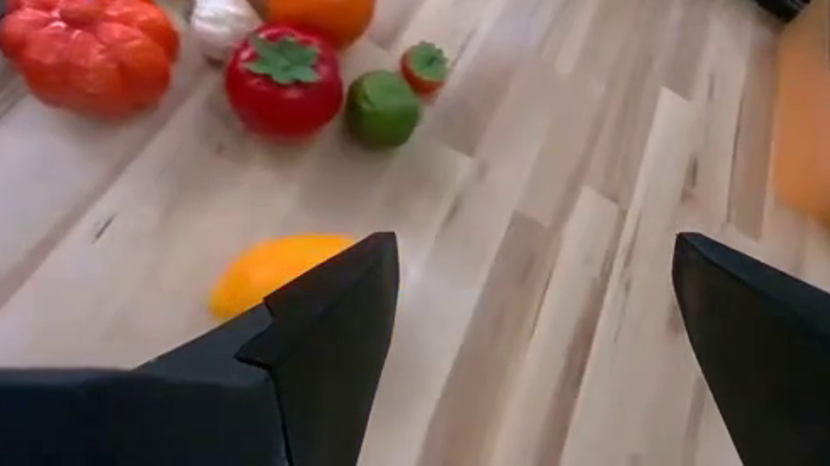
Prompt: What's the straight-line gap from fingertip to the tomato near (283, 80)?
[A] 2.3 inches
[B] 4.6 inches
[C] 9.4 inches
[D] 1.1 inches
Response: C

